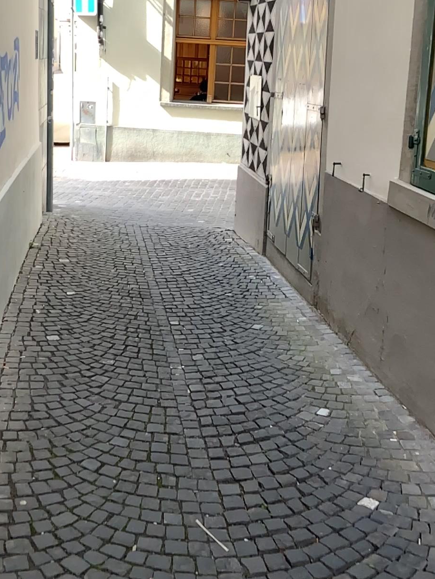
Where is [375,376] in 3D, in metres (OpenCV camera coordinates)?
(0.86, 0.47, 4.19)

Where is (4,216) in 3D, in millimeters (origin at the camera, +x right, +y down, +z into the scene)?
(-1334, -459, 4703)

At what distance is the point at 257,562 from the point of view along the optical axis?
264 cm

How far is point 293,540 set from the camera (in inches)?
109

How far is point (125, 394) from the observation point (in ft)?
12.6

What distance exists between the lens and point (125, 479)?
3.07 m

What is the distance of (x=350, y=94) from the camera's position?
14.4 feet

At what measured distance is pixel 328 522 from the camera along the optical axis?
288 centimetres

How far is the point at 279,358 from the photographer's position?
4.45 metres

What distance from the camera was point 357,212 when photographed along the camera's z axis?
173 inches

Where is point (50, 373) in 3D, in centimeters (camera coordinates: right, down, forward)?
(-87, 43, 399)

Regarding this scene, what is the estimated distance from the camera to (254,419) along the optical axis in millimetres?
3680
